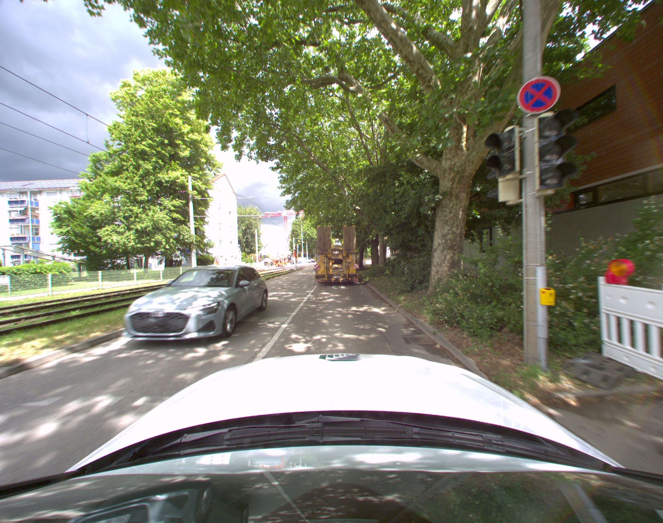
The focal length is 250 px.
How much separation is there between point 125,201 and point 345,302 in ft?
68.4

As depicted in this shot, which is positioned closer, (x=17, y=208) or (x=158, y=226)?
(x=158, y=226)

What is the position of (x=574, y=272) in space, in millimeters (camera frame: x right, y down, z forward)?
(3543, 190, 3694)

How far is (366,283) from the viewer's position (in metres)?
15.2

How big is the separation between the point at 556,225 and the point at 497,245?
3.91 meters

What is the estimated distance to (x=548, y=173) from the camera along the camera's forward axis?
287cm

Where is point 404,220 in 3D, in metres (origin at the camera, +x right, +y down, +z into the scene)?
(2.22, -1.28, 8.09)

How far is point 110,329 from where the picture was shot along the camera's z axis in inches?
198

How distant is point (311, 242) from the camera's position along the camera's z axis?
253 feet

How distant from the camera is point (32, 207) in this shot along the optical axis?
38840mm

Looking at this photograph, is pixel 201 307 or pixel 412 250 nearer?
pixel 201 307

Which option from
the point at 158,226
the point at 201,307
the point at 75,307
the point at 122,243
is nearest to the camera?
the point at 201,307

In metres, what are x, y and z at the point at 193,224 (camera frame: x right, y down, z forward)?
(-13.65, -3.38, 23.72)

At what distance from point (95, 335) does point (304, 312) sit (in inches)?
174

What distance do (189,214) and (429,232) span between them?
23.2 meters

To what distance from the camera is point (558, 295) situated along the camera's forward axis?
12.5ft

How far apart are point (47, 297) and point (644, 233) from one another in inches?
916

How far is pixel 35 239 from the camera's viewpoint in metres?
39.2

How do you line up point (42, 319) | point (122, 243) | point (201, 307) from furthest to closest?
point (122, 243), point (42, 319), point (201, 307)

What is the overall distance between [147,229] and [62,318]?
17.5 m

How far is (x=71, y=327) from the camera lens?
5636mm

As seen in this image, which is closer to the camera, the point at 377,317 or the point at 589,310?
the point at 589,310

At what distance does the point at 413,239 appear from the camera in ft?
28.9
